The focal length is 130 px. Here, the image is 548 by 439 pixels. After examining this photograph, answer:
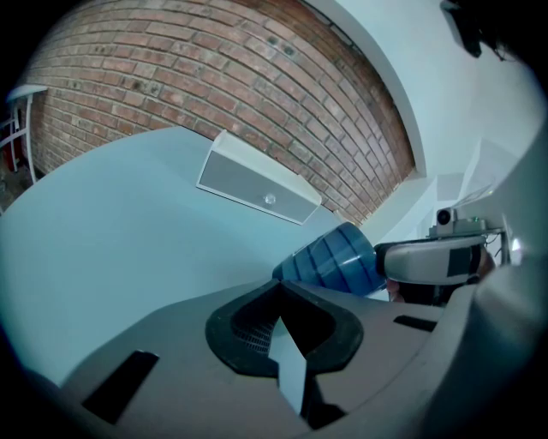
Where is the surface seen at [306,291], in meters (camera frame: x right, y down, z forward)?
(0.021, 0.052, 0.084)

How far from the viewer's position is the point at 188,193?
0.17 meters

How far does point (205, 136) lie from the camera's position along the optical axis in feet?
1.30

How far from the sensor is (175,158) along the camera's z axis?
20.1 cm

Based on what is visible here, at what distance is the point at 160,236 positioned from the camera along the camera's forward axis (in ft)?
0.33

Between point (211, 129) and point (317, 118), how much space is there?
40.7 cm

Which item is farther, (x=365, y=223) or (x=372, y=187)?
(x=365, y=223)

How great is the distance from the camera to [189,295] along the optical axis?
85mm

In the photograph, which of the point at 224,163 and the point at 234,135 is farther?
the point at 234,135

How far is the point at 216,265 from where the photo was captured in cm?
12.1

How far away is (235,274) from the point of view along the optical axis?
126mm

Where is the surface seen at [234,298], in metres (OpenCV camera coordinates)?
(-0.027, 0.051, 0.072)

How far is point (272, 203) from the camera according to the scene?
232mm

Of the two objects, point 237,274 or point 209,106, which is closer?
point 237,274

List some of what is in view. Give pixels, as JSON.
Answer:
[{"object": "brick wall", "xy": [215, 78]}]

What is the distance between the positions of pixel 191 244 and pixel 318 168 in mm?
593

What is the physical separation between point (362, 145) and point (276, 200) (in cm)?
60.6

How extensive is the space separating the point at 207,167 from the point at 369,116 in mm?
716
